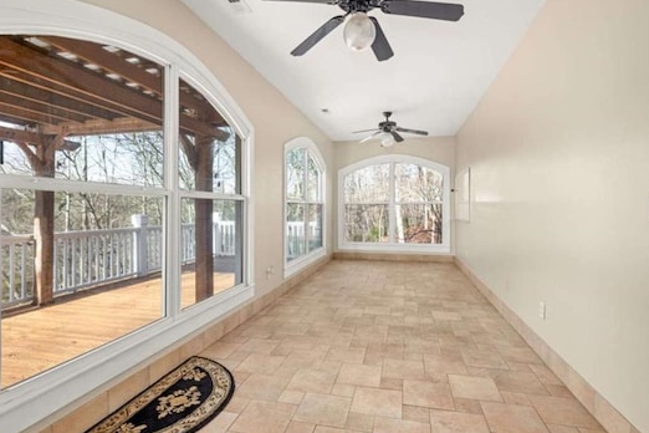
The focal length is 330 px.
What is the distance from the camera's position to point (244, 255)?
12.1ft

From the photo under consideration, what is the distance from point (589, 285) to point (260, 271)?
312 cm

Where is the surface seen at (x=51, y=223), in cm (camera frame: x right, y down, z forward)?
(-148, 4, 181)

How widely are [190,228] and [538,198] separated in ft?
9.57

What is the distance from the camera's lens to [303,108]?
5.30m

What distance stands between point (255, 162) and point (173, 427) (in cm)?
268

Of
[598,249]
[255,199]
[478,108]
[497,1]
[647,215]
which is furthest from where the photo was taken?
[478,108]

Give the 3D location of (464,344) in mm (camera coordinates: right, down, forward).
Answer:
(1253, 1136, 2933)

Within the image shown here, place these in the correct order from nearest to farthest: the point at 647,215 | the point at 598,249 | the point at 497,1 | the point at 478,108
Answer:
the point at 647,215 < the point at 598,249 < the point at 497,1 < the point at 478,108

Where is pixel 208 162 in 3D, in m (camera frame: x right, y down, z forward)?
(-1.09, -0.51, 3.09)

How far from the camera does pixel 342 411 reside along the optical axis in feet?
6.52

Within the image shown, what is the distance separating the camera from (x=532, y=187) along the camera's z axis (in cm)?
272

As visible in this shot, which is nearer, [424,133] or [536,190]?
[536,190]

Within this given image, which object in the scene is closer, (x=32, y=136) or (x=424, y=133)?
(x=32, y=136)

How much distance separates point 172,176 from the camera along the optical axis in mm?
2504

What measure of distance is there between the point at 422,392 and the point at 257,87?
350 centimetres

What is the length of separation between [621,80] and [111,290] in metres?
3.23

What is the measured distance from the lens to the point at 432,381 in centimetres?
231

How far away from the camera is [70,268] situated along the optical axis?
76.6 inches

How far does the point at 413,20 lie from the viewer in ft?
8.95

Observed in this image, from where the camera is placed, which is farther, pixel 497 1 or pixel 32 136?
pixel 497 1

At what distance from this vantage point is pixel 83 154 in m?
1.94

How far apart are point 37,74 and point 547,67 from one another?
3.31 metres
